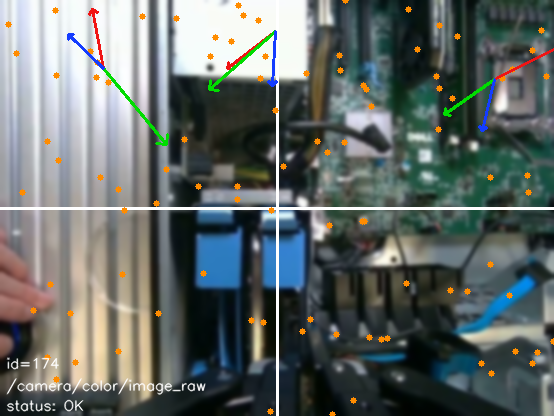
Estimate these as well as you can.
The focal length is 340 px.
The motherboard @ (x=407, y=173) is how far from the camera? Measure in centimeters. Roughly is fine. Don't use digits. Thirty-two centimetres.
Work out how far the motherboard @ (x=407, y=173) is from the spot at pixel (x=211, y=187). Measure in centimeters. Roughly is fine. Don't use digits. Nineteen centimetres.
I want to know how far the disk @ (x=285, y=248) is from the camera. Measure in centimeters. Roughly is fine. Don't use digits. Sixteen centimetres.
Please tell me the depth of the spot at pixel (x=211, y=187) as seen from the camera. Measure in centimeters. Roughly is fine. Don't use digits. Twenty-two centimetres.
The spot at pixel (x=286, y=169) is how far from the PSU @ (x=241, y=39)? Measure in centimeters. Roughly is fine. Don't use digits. Ten centimetres.
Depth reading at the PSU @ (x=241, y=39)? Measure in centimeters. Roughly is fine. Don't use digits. Sixteen centimetres.
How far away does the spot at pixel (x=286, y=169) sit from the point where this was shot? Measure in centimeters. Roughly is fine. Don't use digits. Twenty-four centimetres.
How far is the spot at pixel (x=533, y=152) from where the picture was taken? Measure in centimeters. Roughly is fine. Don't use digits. Thirty-four centimetres.
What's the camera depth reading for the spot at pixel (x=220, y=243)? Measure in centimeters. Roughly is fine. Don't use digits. Sixteen centimetres.
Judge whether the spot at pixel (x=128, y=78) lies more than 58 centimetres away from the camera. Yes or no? No.
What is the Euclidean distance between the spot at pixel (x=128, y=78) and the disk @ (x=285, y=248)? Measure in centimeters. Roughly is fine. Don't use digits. Twenty-five centimetres.
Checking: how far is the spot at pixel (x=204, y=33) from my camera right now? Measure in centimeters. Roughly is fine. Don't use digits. Fifteen centimetres.
